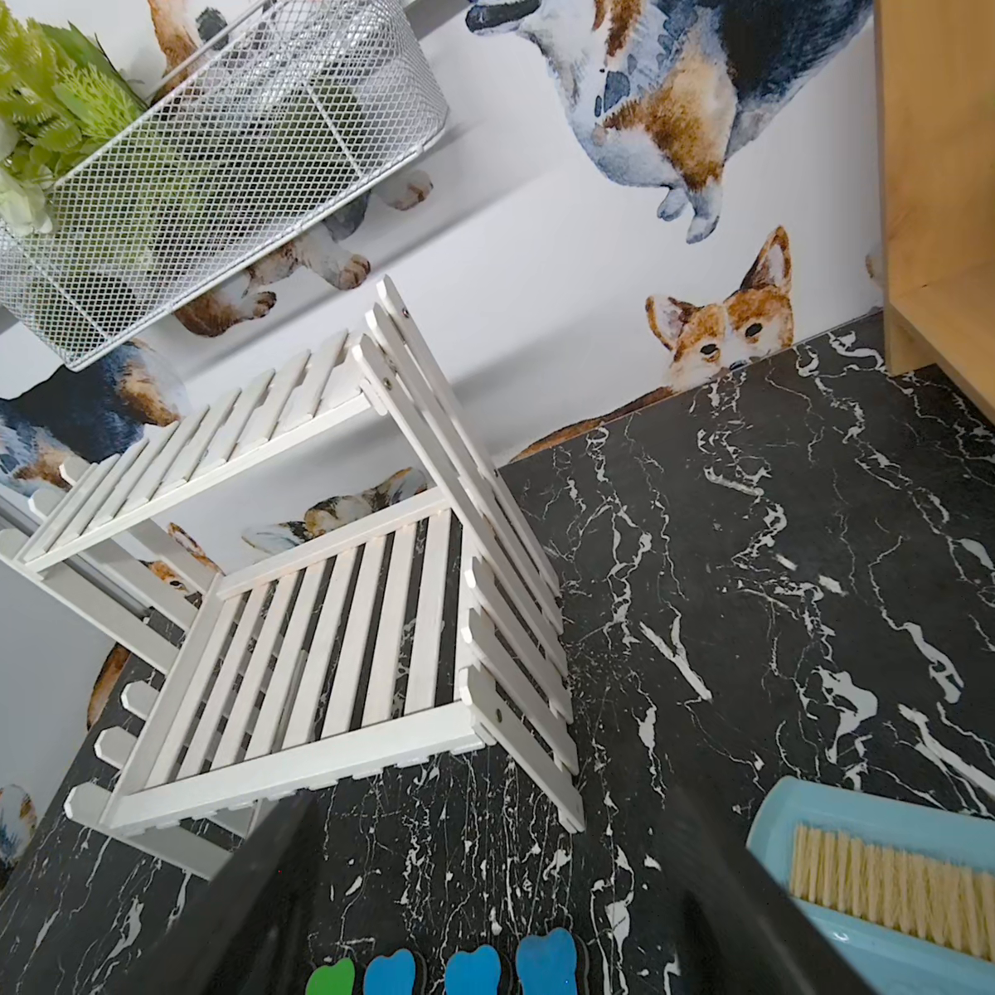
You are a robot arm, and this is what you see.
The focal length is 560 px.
the light-blue dustpan at pixel column 900, row 962 lateral position vs fingertips: right by 18.6 centimetres
forward distance from fingertips along the gripper's pointing direction to the light-blue dustpan at pixel column 900, row 962: 7.9 centimetres
